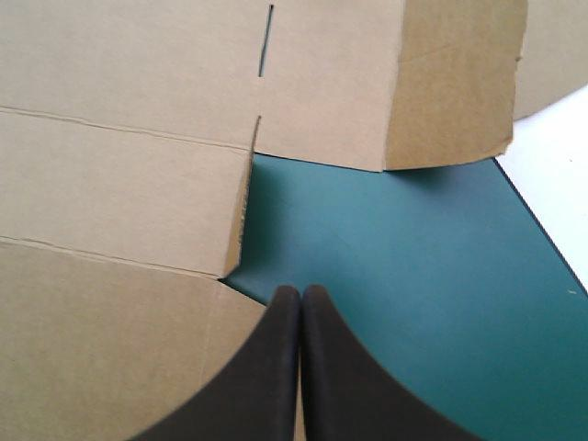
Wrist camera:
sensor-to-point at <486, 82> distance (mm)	280
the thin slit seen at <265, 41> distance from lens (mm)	366
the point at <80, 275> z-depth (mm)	348
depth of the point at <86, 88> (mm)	370
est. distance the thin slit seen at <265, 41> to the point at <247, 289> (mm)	196
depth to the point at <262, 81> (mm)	360
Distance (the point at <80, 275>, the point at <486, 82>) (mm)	316
